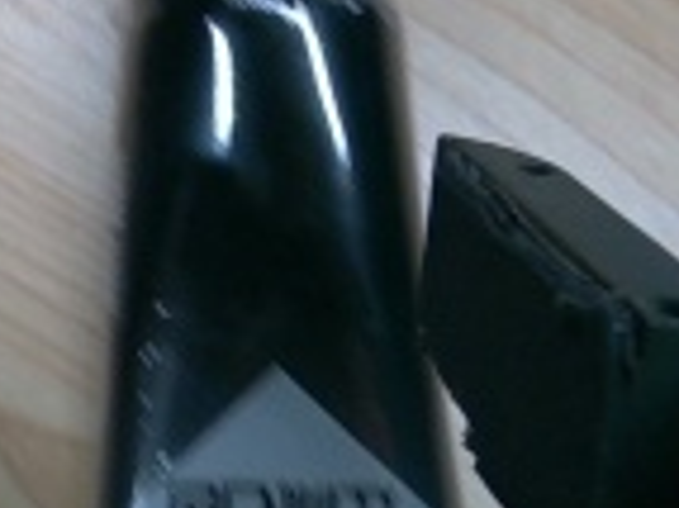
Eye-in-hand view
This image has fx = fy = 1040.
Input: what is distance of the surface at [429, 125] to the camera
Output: 17.4 cm, roughly.
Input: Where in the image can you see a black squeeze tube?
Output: [263, 301]
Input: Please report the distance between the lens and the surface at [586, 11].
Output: Its depth is about 18.1 cm.
